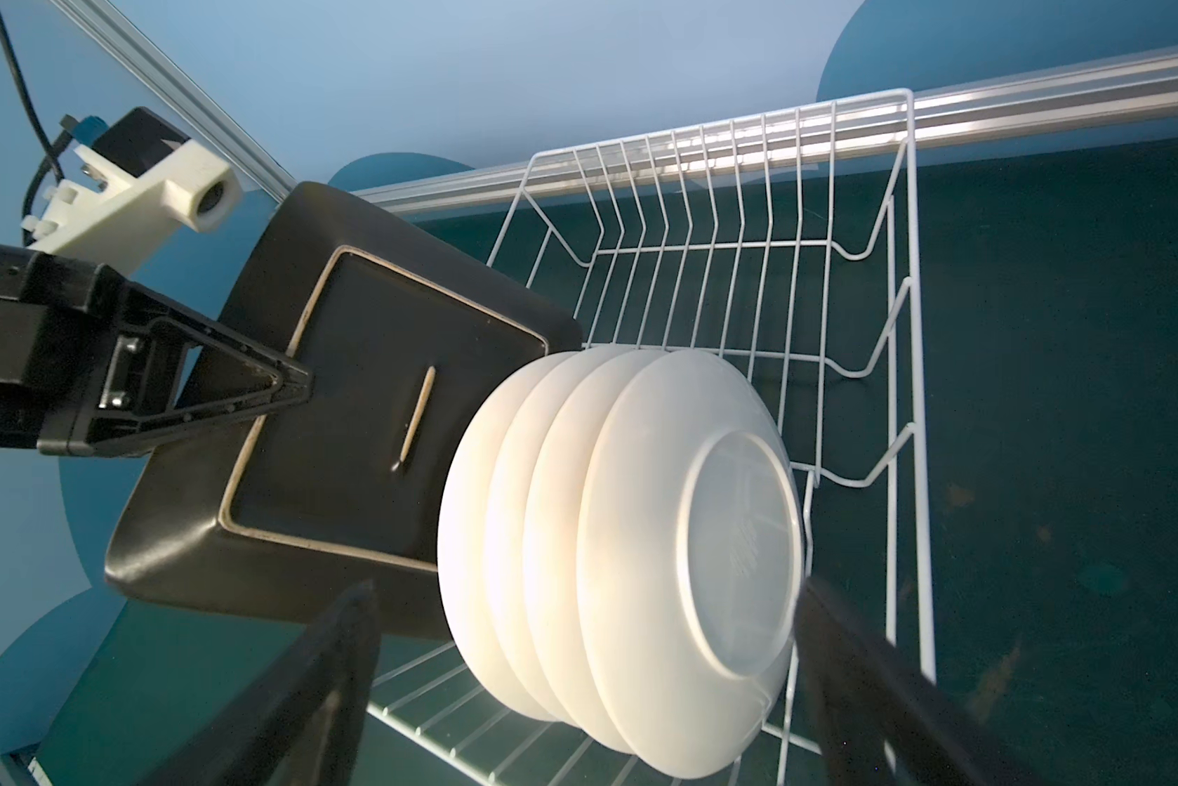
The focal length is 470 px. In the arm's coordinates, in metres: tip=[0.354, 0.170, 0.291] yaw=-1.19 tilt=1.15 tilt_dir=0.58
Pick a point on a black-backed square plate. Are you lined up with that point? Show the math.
Black-backed square plate: pixel (370, 424)
Where the gripper would land if lowered straight down: (720, 677)
Error right in the picture ≈ -0.145 m
Error up in the picture ≈ 0.099 m
Picture right, in the arm's axes = (cos(yaw), sin(yaw)) = (cos(-1.19), sin(-1.19)) = (0.372, -0.928)
Picture up, in the arm's axes = (-sin(yaw), cos(yaw)) = (0.928, 0.372)
Move = error right × picture right + error up × picture up = -0.145 × (0.372, -0.928) + 0.099 × (0.928, 0.372) = (0.038, 0.171) m
Goal = tip + move = (0.354, 0.170) + (0.038, 0.171) = (0.392, 0.341) m
Distance to move = √(0.038² + 0.171²) = 0.175 m
Lined up (within 0.02 m)? 0.175 ≥ 0.02, so no
